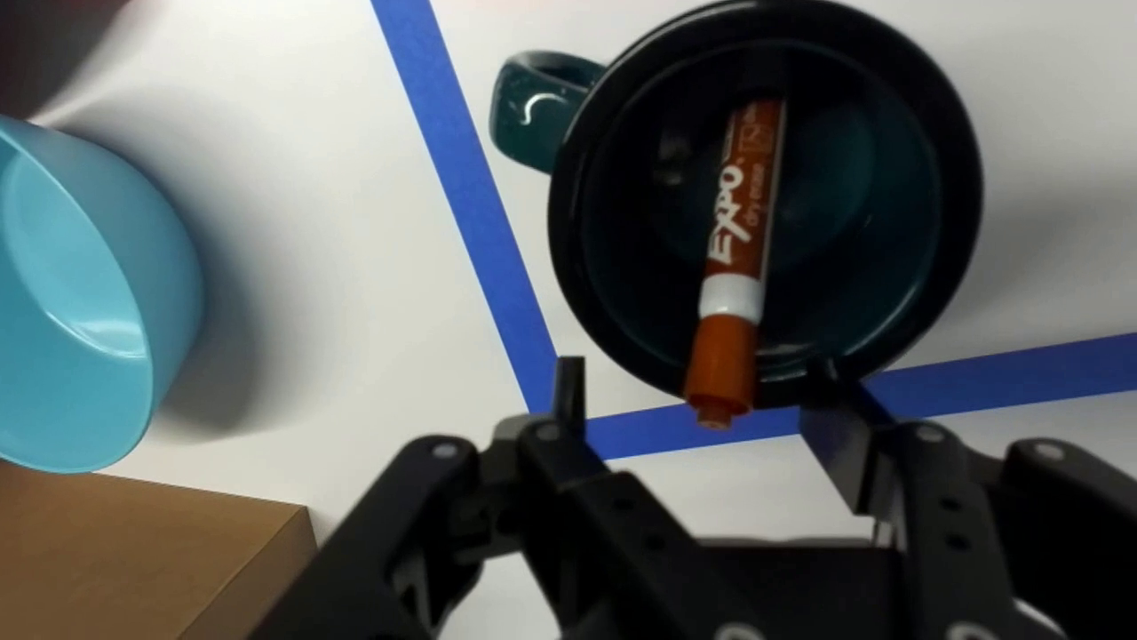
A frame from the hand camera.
Check whether the marker measures more than 4 centimeters from side to side.
(A) Yes (B) No
B
Is the cardboard box or is the light blue bowl the farther one from the camera?
(A) the cardboard box (B) the light blue bowl
A
